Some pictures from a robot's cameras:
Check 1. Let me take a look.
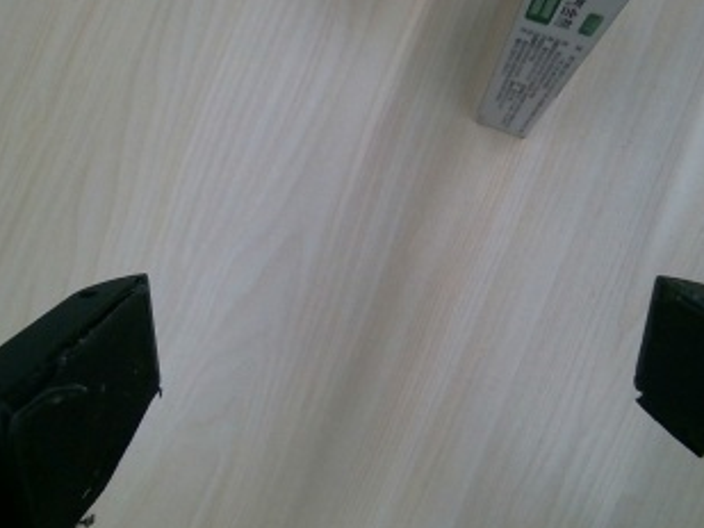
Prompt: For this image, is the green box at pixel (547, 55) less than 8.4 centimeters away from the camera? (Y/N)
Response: N

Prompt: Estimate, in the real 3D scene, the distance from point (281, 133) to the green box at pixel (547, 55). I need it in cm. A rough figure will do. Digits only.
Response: 15

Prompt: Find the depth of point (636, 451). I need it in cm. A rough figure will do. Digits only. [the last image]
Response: 24

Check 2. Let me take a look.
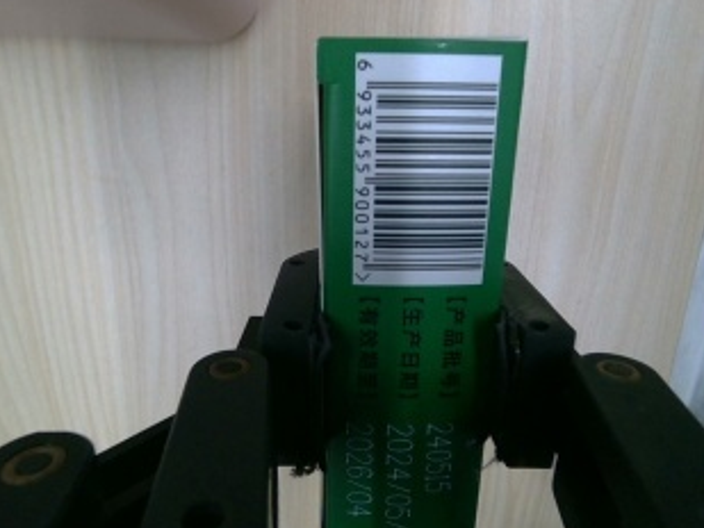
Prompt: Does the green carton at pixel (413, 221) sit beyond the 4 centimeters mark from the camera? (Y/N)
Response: Y

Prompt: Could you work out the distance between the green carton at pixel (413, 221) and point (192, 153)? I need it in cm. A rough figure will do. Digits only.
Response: 17

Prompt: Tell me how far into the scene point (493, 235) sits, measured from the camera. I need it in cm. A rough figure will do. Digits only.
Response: 8

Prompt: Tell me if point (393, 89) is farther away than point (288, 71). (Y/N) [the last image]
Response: N

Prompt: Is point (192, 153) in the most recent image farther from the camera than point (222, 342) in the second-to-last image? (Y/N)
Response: N

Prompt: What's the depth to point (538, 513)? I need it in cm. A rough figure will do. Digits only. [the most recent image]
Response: 27

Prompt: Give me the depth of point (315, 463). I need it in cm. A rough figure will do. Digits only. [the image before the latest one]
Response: 26

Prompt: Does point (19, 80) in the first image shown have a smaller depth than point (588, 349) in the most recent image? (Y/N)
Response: N

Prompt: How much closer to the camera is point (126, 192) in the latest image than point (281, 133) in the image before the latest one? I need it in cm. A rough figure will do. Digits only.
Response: 4

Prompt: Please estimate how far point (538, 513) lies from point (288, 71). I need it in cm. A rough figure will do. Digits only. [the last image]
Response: 26

